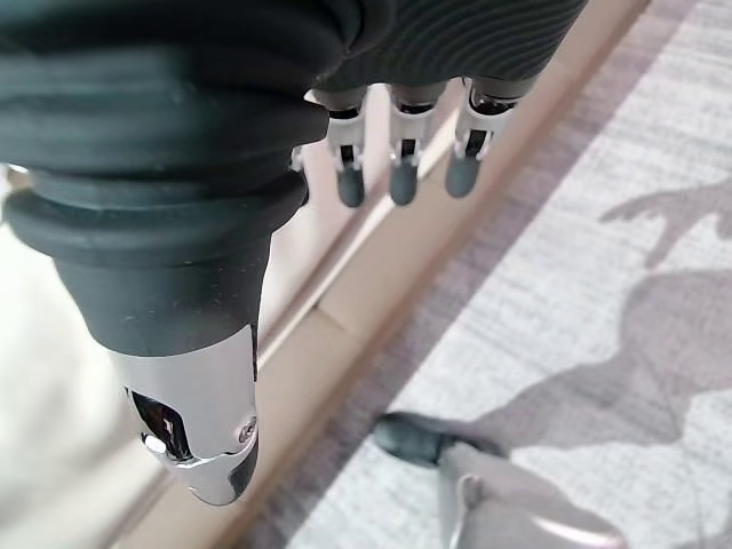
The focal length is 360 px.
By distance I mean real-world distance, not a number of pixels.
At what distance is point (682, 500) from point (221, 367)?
681 mm

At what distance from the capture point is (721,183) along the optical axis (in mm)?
575

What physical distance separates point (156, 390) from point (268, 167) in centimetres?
5.3

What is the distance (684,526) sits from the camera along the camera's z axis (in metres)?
0.474

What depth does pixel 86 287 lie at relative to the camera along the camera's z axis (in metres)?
0.064

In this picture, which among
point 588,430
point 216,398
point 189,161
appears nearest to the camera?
point 189,161

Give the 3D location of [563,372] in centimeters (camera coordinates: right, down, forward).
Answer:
(33.3, 12.5, 56.2)

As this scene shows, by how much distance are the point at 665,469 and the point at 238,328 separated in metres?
0.667

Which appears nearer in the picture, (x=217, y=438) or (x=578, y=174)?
(x=217, y=438)

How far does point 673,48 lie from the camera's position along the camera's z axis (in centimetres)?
66.9

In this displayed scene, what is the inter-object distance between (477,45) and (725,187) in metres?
0.740

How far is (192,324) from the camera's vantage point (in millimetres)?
72

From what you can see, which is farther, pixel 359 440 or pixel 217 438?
pixel 359 440

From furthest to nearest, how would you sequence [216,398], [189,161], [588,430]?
[588,430] → [216,398] → [189,161]

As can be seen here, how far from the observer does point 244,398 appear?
0.291 feet

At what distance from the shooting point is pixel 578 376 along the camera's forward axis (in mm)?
555

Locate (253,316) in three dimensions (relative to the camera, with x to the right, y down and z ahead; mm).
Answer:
(-22, 5, 82)

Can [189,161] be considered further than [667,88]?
No

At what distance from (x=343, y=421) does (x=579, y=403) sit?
0.368 m

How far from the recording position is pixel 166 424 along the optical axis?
0.273 ft

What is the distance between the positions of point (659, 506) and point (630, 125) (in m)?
0.619

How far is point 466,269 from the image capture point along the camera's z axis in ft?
2.125

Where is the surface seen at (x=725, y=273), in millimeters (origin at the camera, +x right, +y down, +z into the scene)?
(567, -27, 538)
